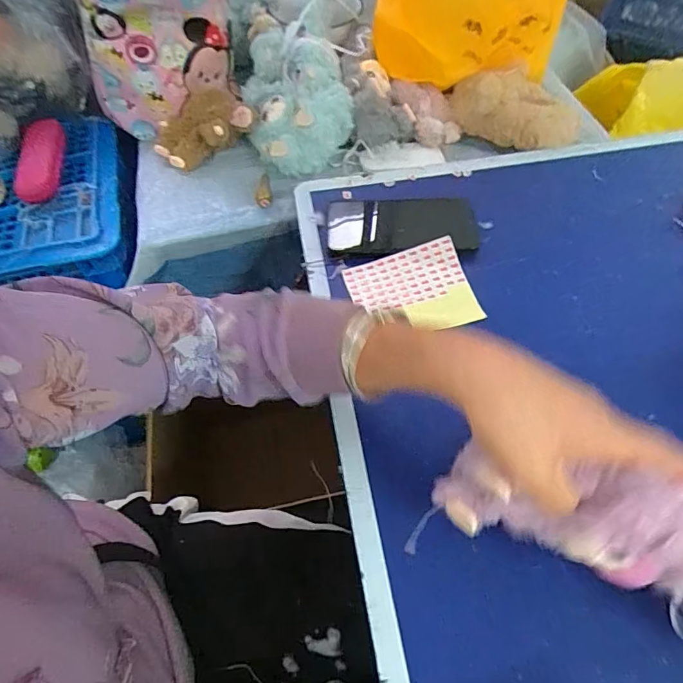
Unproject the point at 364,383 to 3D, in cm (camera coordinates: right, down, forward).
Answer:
(1.6, 2.9, 31.9)

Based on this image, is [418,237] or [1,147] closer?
[418,237]

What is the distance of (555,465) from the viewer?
0.27 m

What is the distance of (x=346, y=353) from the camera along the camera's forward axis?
0.33 metres

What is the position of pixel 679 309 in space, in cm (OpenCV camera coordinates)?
(34.0, -3.2, 46.7)

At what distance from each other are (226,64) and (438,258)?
0.40 meters

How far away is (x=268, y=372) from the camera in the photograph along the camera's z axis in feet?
1.11

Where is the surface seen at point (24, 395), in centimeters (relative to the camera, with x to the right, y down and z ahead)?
(-15.8, 2.7, 23.0)

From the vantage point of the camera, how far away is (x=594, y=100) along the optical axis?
0.97 meters

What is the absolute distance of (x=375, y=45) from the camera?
65.9 centimetres

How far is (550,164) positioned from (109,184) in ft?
1.83

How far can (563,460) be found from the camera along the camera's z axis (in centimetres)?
27.2

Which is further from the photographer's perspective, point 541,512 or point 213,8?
point 213,8

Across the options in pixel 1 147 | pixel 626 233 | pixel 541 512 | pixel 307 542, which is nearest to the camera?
pixel 541 512

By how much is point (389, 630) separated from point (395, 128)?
22.70 inches

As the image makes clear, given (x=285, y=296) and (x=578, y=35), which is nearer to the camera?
(x=285, y=296)

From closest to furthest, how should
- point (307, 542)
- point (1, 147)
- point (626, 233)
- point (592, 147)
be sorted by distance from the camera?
point (307, 542)
point (626, 233)
point (592, 147)
point (1, 147)

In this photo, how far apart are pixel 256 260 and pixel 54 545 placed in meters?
0.40

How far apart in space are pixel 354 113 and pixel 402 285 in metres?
0.26

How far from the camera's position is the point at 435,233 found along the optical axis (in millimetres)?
498

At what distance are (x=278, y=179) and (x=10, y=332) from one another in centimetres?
43.1

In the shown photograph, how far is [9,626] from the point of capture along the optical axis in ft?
0.74

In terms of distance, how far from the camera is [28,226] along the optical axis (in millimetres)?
561
